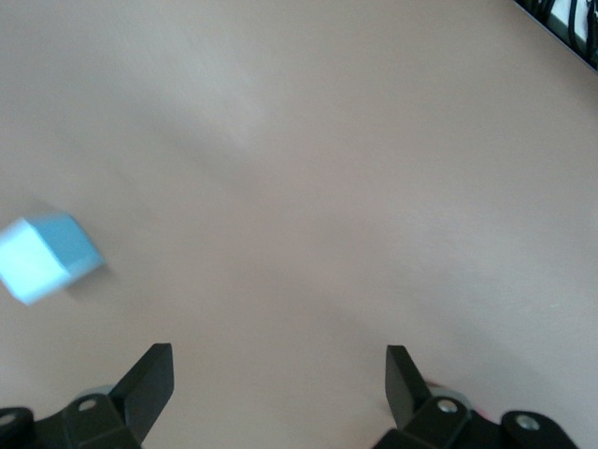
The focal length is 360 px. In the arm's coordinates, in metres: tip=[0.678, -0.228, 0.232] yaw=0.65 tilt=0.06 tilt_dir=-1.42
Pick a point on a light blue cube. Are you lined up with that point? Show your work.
Light blue cube: pixel (47, 252)
Where the gripper would land: (299, 254)
Gap right in the picture ≈ -0.243 m
Gap up in the picture ≈ 0.017 m
Picture right, in the arm's axes = (cos(yaw), sin(yaw)) = (cos(0.65), sin(0.65)) = (0.796, 0.605)
Picture up, in the arm's axes = (-sin(yaw), cos(yaw)) = (-0.605, 0.796)
Move = gap right × picture right + gap up × picture up = -0.243 × (0.796, 0.605) + 0.017 × (-0.605, 0.796) = (-0.204, -0.133) m
New position = tip + move = (0.678, -0.228) + (-0.204, -0.133) = (0.474, -0.361) m
Length of the move = √((-0.204)² + (-0.133)²) = 0.244 m
Lined up (within 0.02 m)? 0.244 ≥ 0.02, so no
